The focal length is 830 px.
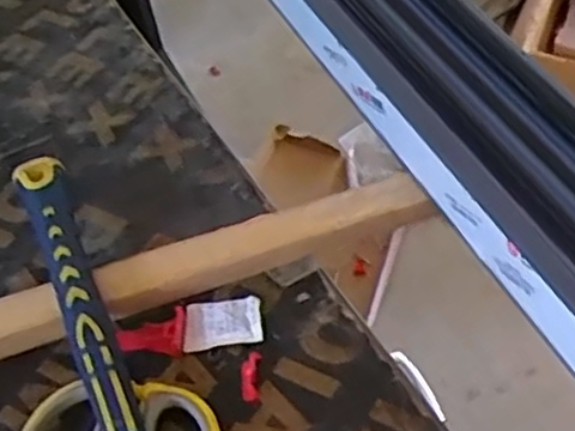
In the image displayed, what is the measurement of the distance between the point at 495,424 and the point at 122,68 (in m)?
0.888

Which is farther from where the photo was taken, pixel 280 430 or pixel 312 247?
pixel 312 247

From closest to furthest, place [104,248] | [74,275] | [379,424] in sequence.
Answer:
1. [379,424]
2. [74,275]
3. [104,248]

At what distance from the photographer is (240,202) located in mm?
480

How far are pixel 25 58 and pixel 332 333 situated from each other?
1.032 feet

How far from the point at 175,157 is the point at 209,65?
149.5 centimetres

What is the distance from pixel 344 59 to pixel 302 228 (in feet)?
0.348

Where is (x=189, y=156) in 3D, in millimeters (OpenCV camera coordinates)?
(-58, -35, 505)

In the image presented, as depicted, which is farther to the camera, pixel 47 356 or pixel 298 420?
pixel 47 356

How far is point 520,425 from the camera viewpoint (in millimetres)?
1215

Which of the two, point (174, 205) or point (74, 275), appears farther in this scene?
point (174, 205)

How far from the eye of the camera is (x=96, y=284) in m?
0.423

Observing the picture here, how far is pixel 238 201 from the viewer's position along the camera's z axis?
18.94 inches

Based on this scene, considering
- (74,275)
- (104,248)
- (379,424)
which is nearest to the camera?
(379,424)

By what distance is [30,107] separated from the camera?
1.830 feet

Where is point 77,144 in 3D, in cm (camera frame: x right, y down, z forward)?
(-13.1, -4.4, 53.2)

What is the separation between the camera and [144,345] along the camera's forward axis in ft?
1.375

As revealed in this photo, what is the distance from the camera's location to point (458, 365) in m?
1.321

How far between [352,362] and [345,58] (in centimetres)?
17.6

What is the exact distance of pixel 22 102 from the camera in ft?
1.847

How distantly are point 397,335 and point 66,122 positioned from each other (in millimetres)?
872

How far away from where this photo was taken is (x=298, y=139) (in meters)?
1.687

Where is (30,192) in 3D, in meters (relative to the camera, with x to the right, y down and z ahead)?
(-0.133, -0.012, 0.444)
